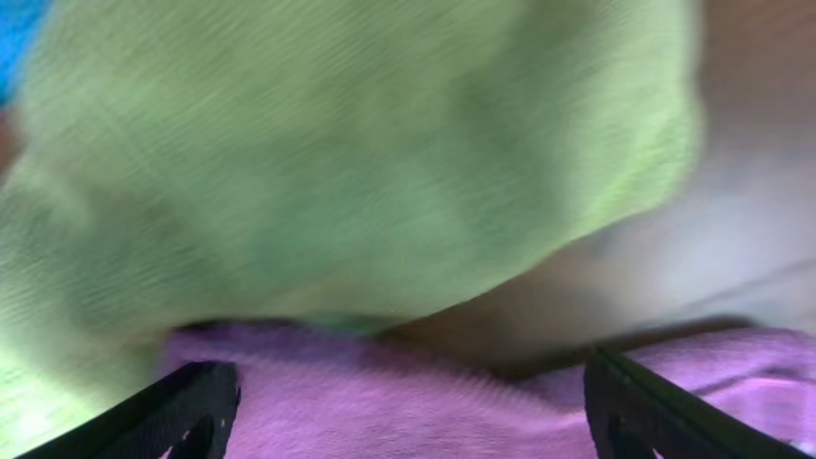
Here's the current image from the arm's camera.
Determine the left-right offset of the light green cloth located at column 319, row 161 from the fingertips. Use cm.
1.6 cm to the left
what depth is the purple cloth located at column 349, row 397 at
A. 20.1 cm
B. 6.8 cm
C. 34.5 cm
D. 11.7 cm
D
Gripper-to-purple cloth located at column 349, row 397 alignment offset, please.
A. 1.5 cm to the left; 2.1 cm down
B. 1.5 cm to the left; 2.1 cm up
A
Give me the depth of the light green cloth located at column 319, row 161.
A. 28.5 cm
B. 14.8 cm
C. 7.7 cm
D. 4.0 cm
C
To have my jaws aim straight at the light green cloth located at column 319, row 161, which way in my camera view: up or down?
A. down
B. up
B
